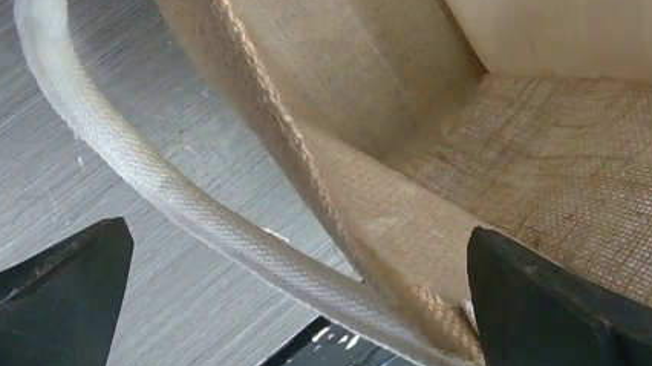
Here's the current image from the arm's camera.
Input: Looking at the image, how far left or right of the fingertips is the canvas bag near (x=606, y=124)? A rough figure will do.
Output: 15 centimeters to the right or so.
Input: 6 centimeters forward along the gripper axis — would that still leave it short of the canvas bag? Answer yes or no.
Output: Yes.
